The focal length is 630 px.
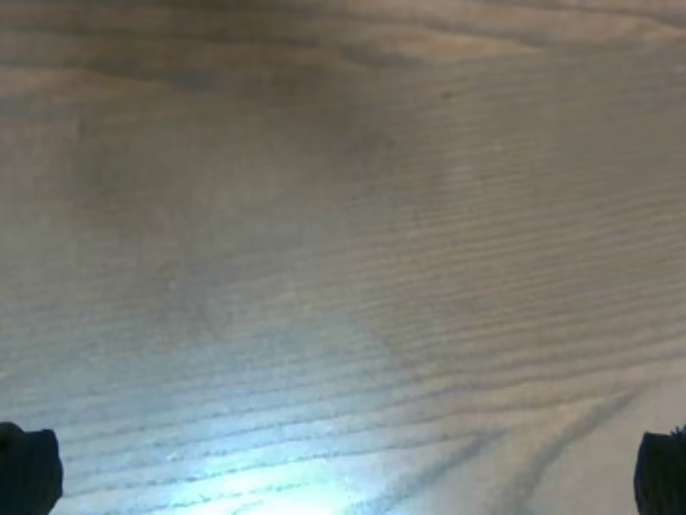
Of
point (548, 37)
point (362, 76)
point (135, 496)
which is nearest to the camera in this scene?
point (135, 496)

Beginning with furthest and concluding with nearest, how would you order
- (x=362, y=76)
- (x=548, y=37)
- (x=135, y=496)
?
(x=548, y=37) > (x=362, y=76) > (x=135, y=496)

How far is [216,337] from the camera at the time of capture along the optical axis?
10.86 inches

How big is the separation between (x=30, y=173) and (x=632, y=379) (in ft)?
0.989

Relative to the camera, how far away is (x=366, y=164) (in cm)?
29.4

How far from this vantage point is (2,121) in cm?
25.8

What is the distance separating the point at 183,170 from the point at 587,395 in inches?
8.84

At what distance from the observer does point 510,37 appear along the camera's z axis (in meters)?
0.313

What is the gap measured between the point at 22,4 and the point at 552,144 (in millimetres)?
252

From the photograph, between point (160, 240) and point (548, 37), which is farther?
point (548, 37)

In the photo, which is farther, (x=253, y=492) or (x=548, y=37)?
(x=548, y=37)

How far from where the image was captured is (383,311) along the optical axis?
29.4cm

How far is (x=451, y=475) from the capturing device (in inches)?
11.79

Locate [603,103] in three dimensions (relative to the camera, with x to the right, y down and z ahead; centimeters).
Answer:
(13.6, -8.0, 32.5)

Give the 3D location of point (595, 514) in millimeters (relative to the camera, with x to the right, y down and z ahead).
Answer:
(127, 129, 316)

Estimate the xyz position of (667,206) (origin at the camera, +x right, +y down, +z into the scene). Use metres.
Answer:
(0.173, -0.027, 0.333)

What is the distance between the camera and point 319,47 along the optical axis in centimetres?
29.0

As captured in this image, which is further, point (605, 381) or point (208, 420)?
point (605, 381)

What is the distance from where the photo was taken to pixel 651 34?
334mm

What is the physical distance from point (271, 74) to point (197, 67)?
0.033 meters

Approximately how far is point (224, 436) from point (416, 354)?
94mm

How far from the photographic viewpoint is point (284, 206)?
28.4 centimetres

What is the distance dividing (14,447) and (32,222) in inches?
7.64
